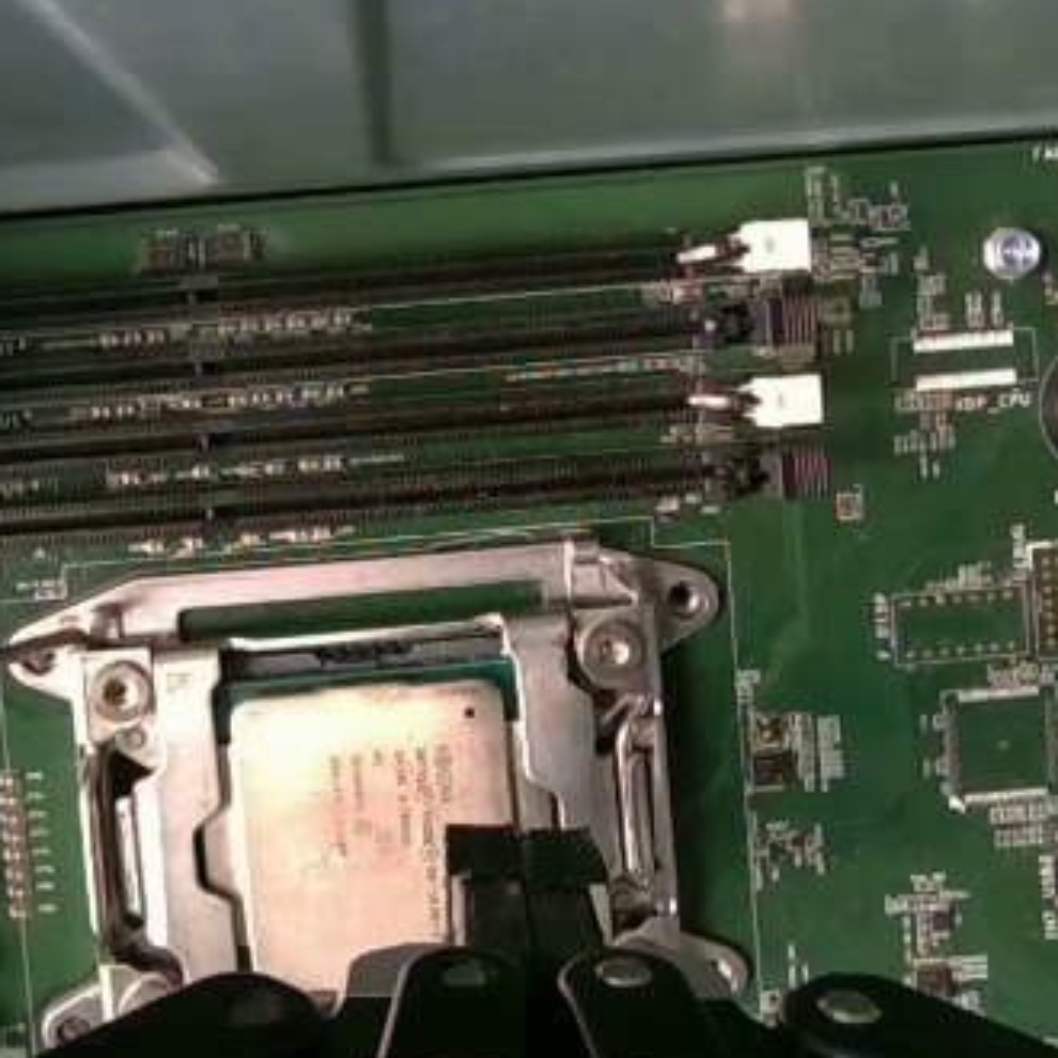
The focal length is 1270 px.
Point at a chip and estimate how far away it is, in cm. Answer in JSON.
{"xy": [360, 796], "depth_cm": 17.6}
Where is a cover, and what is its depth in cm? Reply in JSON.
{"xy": [565, 755], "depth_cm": 17.7}
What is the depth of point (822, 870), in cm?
18.5
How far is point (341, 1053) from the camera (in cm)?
9.7
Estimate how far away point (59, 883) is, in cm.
18.3
